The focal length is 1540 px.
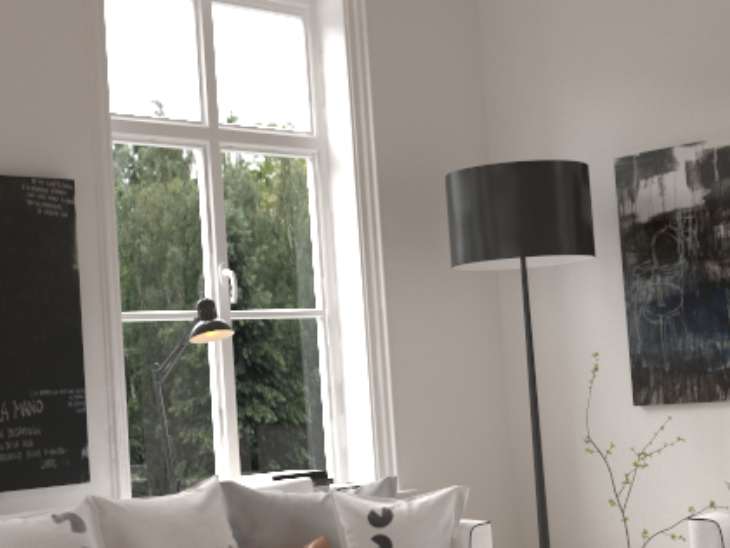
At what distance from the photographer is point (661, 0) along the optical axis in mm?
5503

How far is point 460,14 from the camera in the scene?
6.05m

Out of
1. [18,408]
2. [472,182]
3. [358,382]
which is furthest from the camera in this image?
[358,382]

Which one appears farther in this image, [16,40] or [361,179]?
[361,179]

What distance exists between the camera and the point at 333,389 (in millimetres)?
5608

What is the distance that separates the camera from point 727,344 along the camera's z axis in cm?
526

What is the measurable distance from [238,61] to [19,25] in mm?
1041

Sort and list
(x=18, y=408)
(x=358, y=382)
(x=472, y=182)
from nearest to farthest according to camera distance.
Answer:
1. (x=18, y=408)
2. (x=472, y=182)
3. (x=358, y=382)

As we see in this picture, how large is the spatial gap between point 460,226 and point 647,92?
923 mm

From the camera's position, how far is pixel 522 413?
5.95m

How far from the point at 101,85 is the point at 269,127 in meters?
0.87

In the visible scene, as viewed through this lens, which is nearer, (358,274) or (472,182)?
(472,182)

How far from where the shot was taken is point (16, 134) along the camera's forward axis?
4.58 metres

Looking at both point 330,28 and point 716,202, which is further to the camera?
point 330,28

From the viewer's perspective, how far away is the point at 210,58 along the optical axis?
536 centimetres

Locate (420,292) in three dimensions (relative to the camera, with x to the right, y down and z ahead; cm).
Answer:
(21, 7, 572)

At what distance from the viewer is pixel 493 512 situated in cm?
588

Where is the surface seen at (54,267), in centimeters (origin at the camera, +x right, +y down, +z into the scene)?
(-92, -2, 457)

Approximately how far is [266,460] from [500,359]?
1113 mm

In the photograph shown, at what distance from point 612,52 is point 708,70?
427 mm

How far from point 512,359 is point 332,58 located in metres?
1.36

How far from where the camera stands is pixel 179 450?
16.8 ft

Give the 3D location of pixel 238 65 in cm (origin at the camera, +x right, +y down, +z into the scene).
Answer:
(-45, -74, 549)
